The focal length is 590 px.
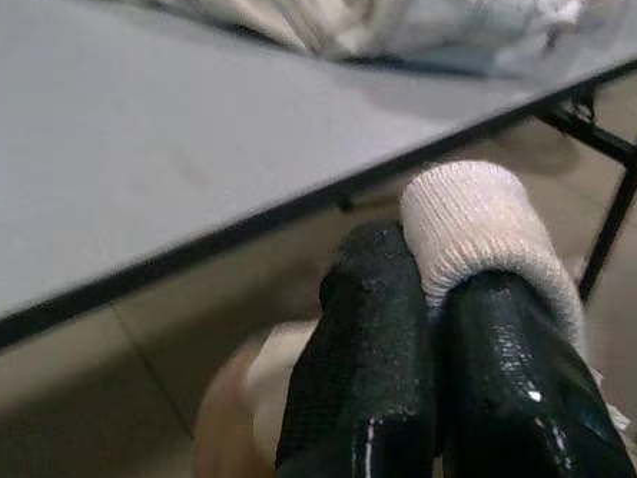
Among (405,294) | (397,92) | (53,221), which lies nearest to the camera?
(405,294)

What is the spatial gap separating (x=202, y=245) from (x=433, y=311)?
7.78 inches

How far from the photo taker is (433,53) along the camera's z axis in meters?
0.356

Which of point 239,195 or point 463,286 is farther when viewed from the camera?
point 239,195

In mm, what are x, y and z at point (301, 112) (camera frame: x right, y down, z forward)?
(-10, -73, 335)

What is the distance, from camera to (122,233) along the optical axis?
257 millimetres

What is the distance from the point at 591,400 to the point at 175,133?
285mm

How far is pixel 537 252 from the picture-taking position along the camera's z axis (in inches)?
2.77

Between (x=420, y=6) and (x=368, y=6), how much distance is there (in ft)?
0.107

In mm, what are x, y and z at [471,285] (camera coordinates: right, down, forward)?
(19, 6, 70)

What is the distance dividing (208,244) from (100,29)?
219 millimetres

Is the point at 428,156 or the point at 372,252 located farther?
the point at 428,156

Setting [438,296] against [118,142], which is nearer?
[438,296]

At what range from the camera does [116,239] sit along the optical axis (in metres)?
0.255

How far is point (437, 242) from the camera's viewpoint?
7.4cm

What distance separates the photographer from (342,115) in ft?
1.098

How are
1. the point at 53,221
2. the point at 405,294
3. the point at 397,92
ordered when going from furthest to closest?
the point at 397,92
the point at 53,221
the point at 405,294

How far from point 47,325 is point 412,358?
0.211 meters

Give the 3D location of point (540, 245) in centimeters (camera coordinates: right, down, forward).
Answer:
(2.8, 0.1, 7.1)

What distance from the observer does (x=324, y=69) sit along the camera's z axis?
37.0 centimetres

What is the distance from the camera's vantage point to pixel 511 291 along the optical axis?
0.068 meters

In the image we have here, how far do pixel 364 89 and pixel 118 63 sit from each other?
0.501 feet

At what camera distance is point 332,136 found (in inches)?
12.57
